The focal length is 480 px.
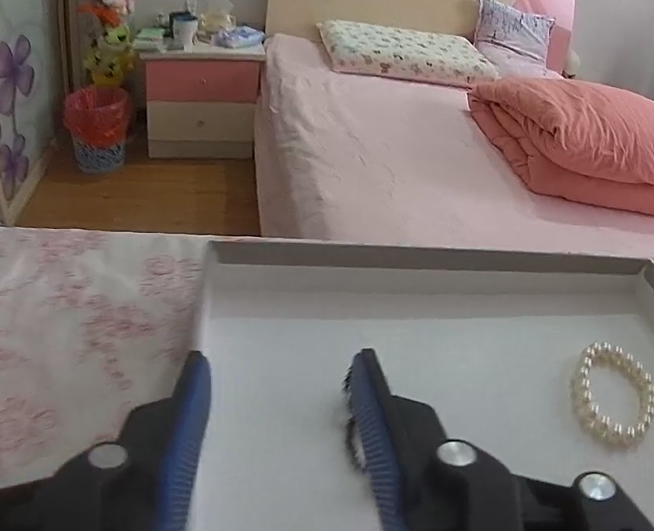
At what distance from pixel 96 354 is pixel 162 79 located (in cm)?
168.6

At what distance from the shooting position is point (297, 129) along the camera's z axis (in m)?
1.220

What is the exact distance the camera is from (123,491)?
7.0 centimetres

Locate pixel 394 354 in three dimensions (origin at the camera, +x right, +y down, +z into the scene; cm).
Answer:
(3.7, 4.8, 25.6)

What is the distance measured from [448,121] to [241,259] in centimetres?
129.6

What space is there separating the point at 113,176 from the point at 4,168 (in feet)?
1.518

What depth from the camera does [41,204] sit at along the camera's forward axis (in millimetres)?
1520

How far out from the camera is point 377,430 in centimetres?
9.4

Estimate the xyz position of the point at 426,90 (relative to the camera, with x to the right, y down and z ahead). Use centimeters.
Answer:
(35.8, -60.9, 159.7)

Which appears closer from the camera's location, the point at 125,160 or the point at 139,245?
the point at 139,245

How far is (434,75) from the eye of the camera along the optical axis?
1.645m

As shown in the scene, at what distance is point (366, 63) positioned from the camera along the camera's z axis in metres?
1.589

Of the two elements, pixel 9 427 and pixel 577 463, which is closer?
pixel 9 427

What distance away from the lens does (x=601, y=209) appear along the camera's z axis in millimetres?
1155

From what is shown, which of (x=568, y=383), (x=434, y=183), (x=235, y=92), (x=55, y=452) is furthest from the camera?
(x=235, y=92)

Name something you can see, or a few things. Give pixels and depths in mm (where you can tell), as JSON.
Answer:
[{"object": "pink bed", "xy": [402, 144], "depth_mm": 1229}, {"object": "pearl bracelet", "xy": [612, 395]}, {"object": "shallow white tray", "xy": [441, 278], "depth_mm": 291}, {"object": "black bracelet", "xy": [349, 430]}]

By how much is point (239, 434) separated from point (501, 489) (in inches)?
6.10

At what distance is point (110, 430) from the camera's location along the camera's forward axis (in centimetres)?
19.3
